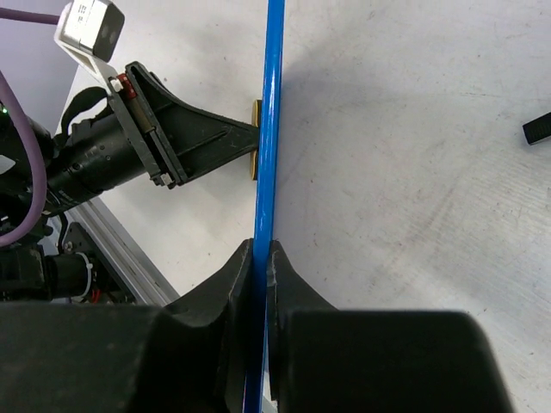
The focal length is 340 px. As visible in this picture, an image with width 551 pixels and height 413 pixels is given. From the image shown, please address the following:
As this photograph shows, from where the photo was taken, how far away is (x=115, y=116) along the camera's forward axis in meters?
0.260

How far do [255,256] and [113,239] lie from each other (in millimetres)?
440

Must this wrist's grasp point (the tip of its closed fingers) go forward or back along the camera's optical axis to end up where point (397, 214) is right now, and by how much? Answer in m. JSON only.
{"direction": "forward", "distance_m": 0.118}

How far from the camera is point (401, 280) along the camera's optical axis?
262 millimetres

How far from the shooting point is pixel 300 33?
1.084 ft

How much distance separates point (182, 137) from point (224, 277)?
203 millimetres

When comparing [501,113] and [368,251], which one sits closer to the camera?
[501,113]

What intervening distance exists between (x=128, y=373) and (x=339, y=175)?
0.902 ft

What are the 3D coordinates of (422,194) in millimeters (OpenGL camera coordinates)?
(113, 13, -258)

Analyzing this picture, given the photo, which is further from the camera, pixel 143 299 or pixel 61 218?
pixel 61 218

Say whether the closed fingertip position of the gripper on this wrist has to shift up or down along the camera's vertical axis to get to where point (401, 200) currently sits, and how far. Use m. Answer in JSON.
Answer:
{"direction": "up", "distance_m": 0.025}

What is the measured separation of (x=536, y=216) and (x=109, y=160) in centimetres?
31.5

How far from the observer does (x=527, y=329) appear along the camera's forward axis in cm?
21.7

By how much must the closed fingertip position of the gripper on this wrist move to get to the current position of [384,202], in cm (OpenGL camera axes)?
(9.5, 2.4, -12.4)

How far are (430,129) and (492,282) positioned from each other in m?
0.119

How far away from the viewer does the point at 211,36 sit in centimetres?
40.2

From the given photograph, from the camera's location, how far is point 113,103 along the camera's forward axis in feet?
0.844

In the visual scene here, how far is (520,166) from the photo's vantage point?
224mm

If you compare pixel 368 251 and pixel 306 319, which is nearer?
pixel 306 319

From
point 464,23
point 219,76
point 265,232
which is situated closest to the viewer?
point 265,232

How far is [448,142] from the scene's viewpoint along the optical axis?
250mm

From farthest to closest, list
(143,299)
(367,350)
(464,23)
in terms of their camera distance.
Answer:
1. (143,299)
2. (464,23)
3. (367,350)

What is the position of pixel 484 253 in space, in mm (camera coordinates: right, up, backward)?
(145, -29, -233)

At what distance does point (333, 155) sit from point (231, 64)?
0.173m

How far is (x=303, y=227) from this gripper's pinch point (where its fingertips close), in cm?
16.8

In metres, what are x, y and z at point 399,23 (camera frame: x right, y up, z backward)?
(0.102, 0.155, -0.275)

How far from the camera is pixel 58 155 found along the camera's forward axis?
10.53 inches
